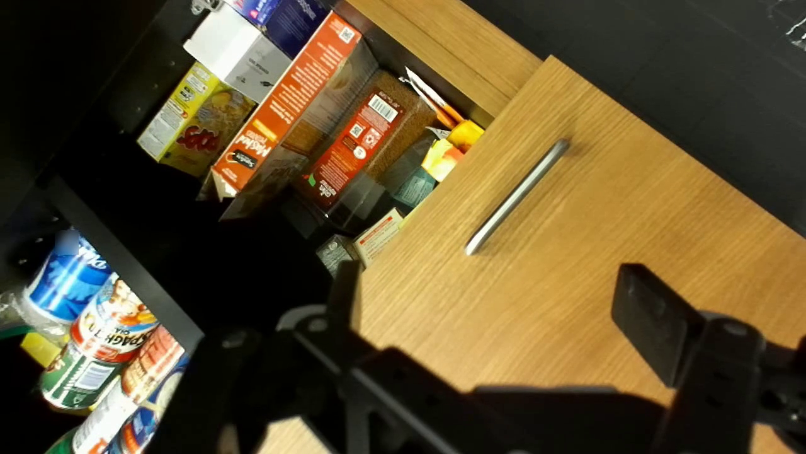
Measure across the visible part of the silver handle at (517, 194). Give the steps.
True size ~ 9.9 cm
Endpoints: (466, 253), (567, 139)
Apparent size = sqrt((567 - 466)**2 + (253 - 139)**2) = 152 px
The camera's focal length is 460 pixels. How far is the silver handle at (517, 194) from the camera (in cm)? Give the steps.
Distance from the camera = focal length * true size / apparent size = 460 * 9.9 / 152 = 30.0 cm
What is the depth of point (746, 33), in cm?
58.4
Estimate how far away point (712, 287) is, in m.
0.302
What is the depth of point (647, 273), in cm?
14.4
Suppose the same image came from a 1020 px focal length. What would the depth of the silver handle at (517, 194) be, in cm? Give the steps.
Distance from the camera = focal length * true size / apparent size = 1020 * 9.9 / 152 = 66.4 cm
